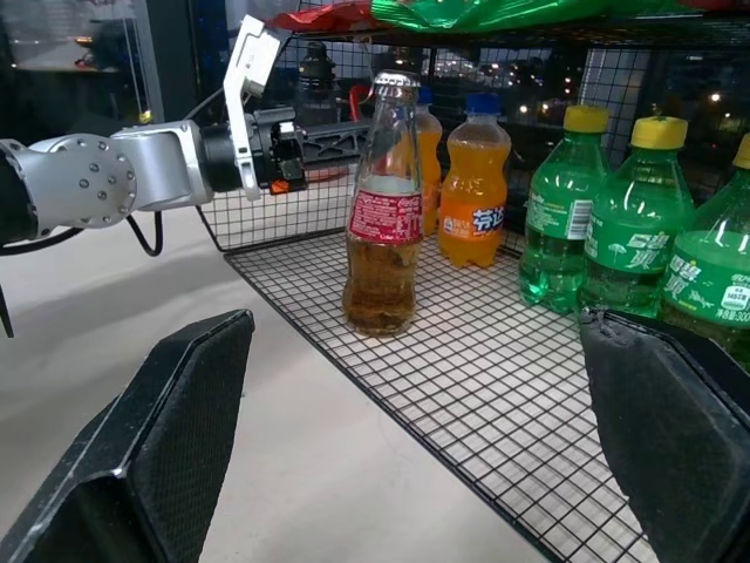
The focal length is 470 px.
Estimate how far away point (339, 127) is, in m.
0.344
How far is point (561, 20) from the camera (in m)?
0.235
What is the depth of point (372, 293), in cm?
33.2
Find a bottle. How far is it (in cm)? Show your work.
Location: (571, 176)
Edge pixels: (539, 303), (586, 106)
Size in pixels = √((586 − 539)² + (303 − 106)²) = 203 px
True size ≈ 15.6 cm
Depth = focal length × true size ÷ size in pixels = 470 × 15.6 ÷ 203 = 36.1 cm
